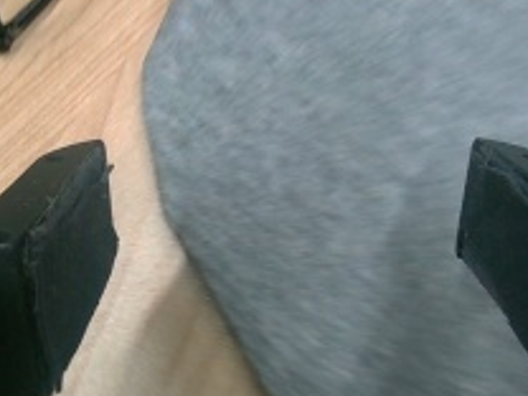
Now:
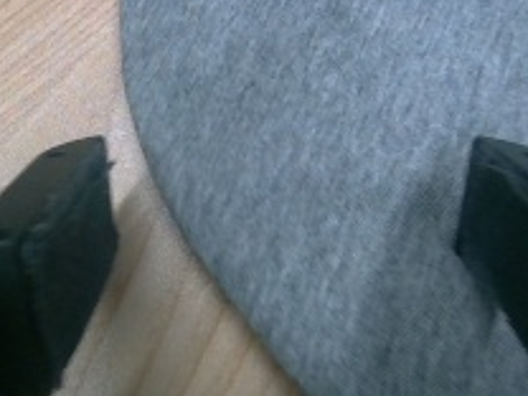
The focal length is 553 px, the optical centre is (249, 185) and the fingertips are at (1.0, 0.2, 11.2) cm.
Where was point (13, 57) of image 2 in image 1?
[14, 130]
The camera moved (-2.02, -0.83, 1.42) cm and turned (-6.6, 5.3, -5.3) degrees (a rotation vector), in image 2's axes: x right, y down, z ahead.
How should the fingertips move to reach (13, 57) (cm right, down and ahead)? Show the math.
In image 1: (14, 130)
Lens distortion: small
With the camera's turn undone = (14, 130) rotated by (6.6, -5.3, 5.3) degrees = (-45, 35)
Shift in x = -45 - 13 = -58 px
Pixels from centre = -45 - 249 = -294 px
Depth = (focal length * move right - pixels from centre * move ahead) / shift = (553 * (-2.02) - (-294) * 1.42) / (-58) = (-1117.06 - (-417.48)) / (-58) = -699.58 / (-58) = 12.1 cm
Right of the camera = (x - centre x) * depth / focal length = (13 - 249) * 12.1 / 553 = -5.2 cm
Down from the camera = (y - centre y) * depth / focal length = (57 - 185) * 12.1 / 553 = -2.8 cm
From the fingertips = (right, down, depth) - fingertips = (-5.2, -2.8, 12.1) - (1.0, 0.2, 11.2) = (-6.2, -3.0, 0.9) cm
Between the fingers? no
